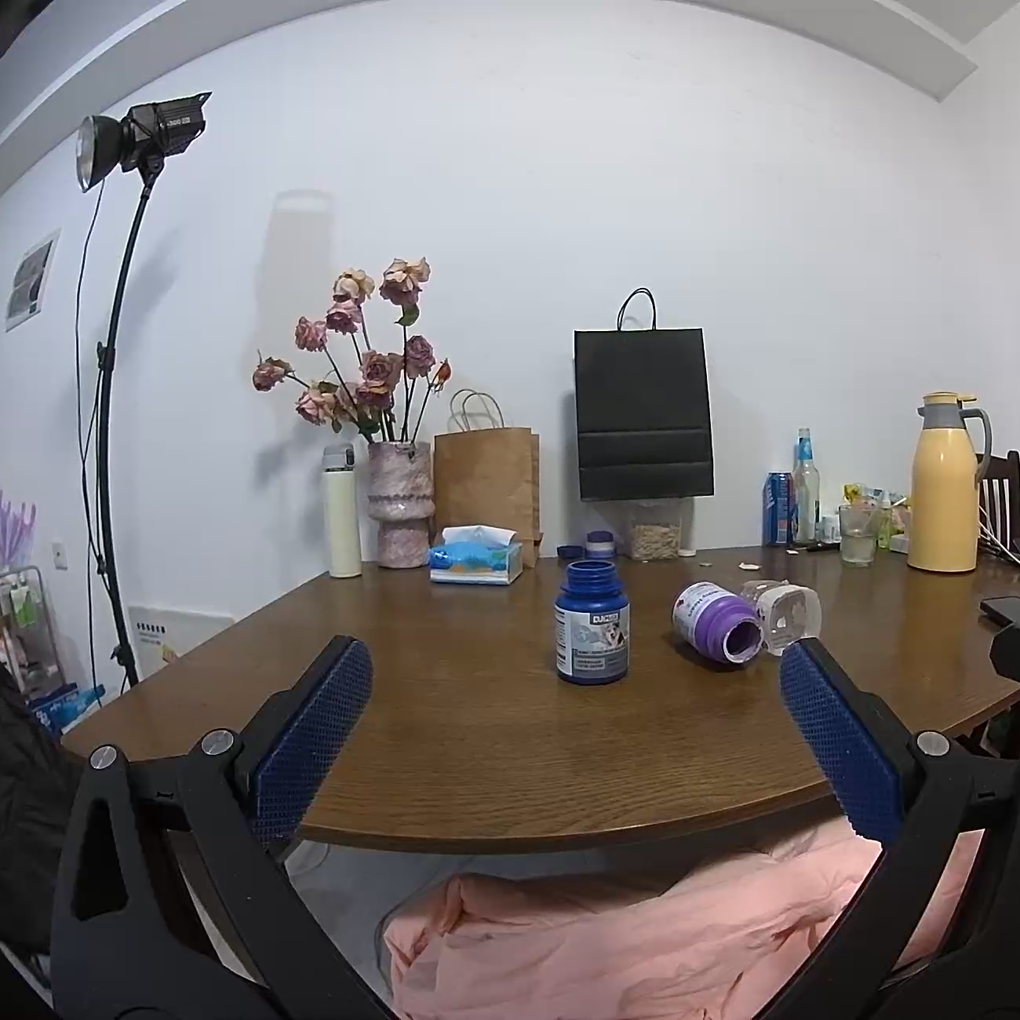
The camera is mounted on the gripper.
1. In the robot's view, is the blue bottle near (592,607) narrower than 3 cm? (Y/N)
N
2. To end up at the purple bottle near (723,628), should the tissue box near (500,568) be nudged left or right?
Right
3. Imagine someone sliding the blue bottle near (592,607) over to the flower vase. Right or left, in the image?
Left
4. Suppose the blue bottle near (592,607) doesn't move. Would the flower vase have to travel farther from the camera or closer to the camera to reach it?
Closer
5. Which way does the purple bottle near (723,628) have to go in the picture to reach the flower vase? Up or down?
Up
